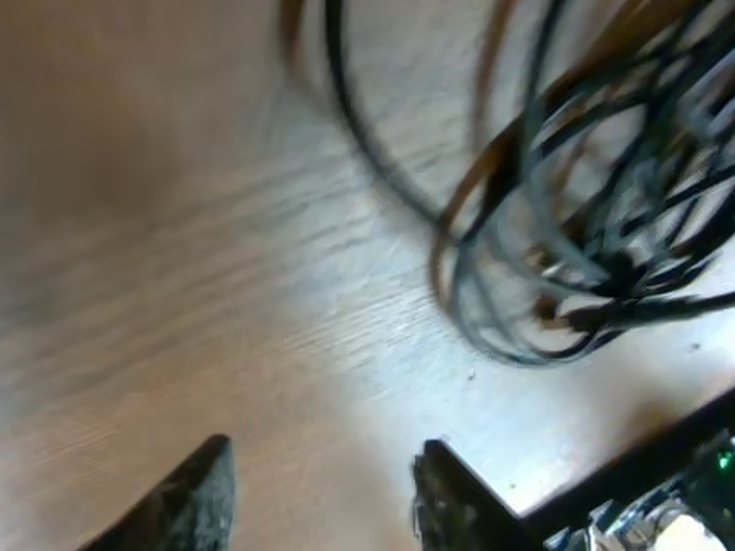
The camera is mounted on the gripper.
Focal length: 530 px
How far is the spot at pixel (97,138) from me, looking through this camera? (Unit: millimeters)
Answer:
77 mm
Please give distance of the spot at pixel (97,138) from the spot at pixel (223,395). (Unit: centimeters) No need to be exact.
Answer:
7 cm
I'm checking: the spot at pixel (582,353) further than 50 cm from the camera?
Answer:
No
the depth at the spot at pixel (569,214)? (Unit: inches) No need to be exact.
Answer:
6 in
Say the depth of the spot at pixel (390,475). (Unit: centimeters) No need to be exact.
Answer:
22 cm
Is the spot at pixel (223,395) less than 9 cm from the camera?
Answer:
No
